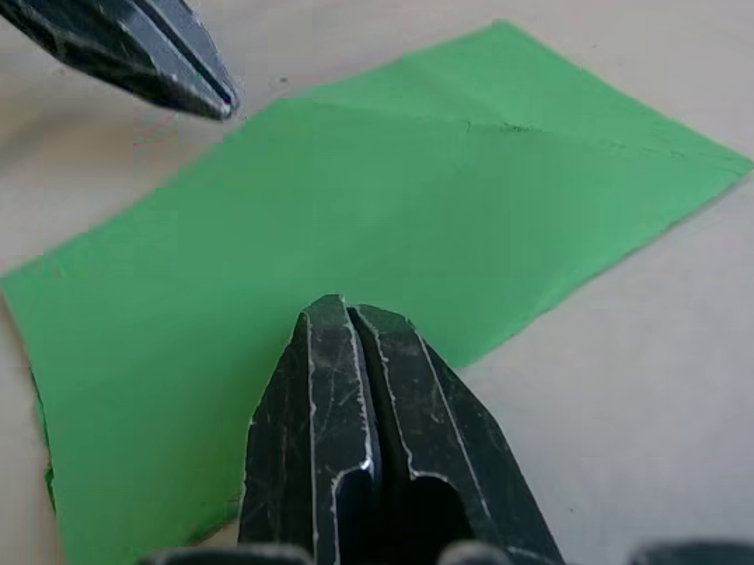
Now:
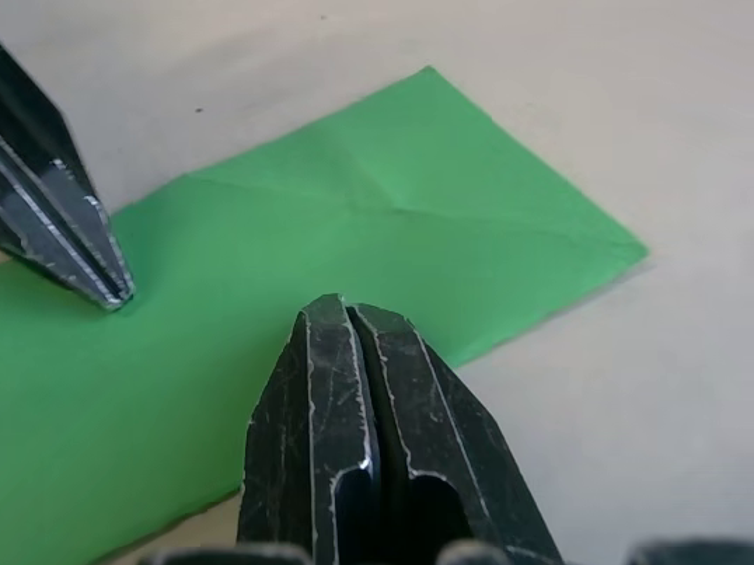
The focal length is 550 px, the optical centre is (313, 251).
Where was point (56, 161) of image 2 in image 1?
moved
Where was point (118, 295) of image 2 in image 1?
moved
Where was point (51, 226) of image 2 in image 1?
moved
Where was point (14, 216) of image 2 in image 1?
moved
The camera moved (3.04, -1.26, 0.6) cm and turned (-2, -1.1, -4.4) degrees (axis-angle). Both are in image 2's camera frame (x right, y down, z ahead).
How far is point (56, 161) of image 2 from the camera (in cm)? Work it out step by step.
Same point in image 1: it moved, so can't triangulate
Depth by eye: about 11.4 cm
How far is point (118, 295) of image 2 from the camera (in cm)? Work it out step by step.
Same point in image 1: it moved, so can't triangulate
Depth by eye: about 11.0 cm
